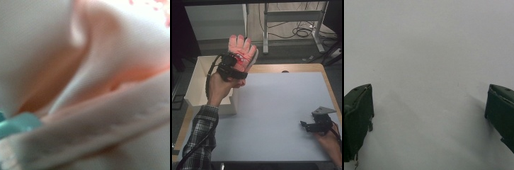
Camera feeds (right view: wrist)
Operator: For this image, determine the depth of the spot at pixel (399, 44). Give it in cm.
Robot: 13.7 centimeters
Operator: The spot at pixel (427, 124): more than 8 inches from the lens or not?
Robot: nope
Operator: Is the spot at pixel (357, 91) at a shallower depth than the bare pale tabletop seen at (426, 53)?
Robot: yep
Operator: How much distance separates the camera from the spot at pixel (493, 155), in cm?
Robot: 10.1 centimeters
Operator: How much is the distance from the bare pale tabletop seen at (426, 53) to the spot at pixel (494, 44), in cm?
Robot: 6.4 centimeters
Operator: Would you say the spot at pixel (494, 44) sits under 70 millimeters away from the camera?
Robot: nope
